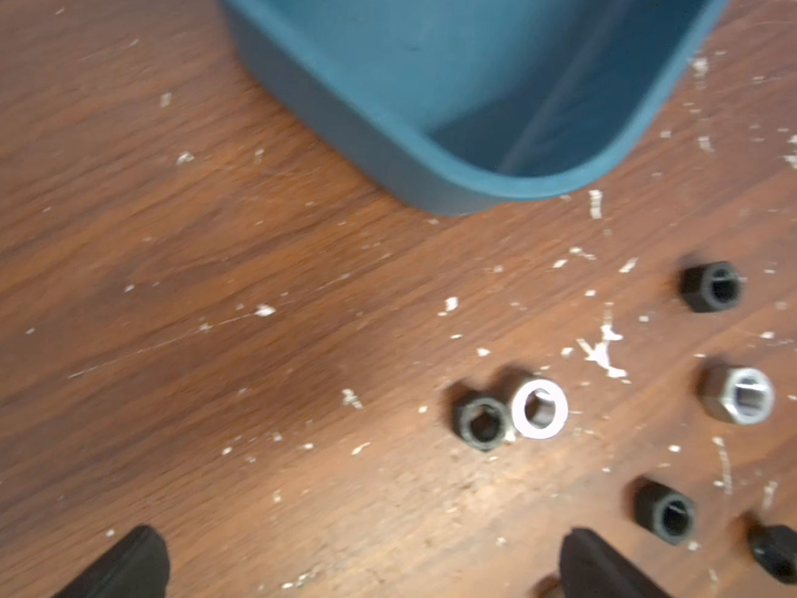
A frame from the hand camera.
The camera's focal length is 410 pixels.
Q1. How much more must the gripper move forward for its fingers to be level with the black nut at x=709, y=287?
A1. The black nut at x=709, y=287: 10.8 cm.

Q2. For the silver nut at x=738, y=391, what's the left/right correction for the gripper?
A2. Roughly 18.0 cm right for the silver nut at x=738, y=391.

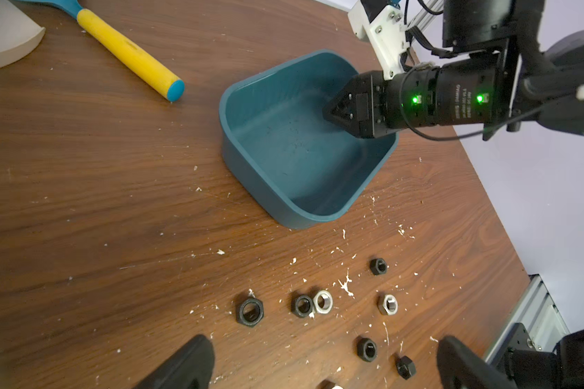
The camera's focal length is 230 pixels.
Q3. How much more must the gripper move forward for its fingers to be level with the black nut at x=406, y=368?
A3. The black nut at x=406, y=368: 10.8 cm.

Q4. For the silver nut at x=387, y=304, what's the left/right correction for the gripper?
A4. Roughly 8.9 cm right for the silver nut at x=387, y=304.

